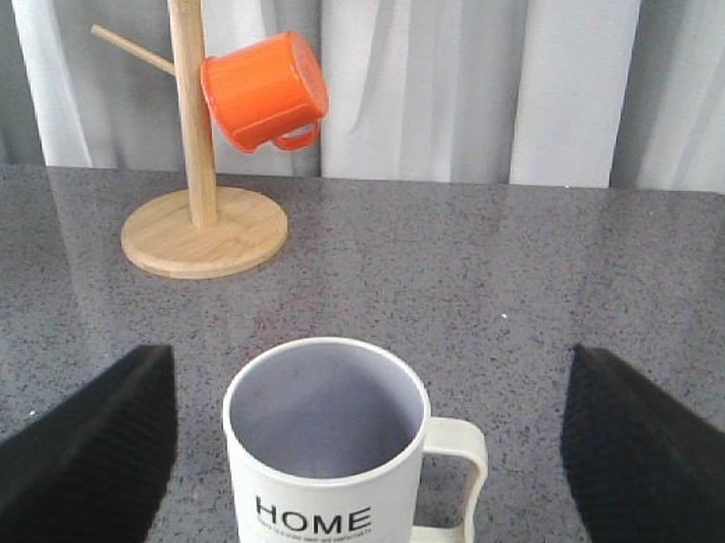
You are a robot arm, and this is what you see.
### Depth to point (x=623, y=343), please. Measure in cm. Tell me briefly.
Looks like 46.8 centimeters.

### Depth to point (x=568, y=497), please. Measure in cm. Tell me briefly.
Looks like 36.4 centimeters.

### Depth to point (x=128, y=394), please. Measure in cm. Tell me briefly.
Looks like 9.6 centimeters.

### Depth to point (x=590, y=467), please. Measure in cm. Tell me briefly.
Looks like 10.8 centimeters.

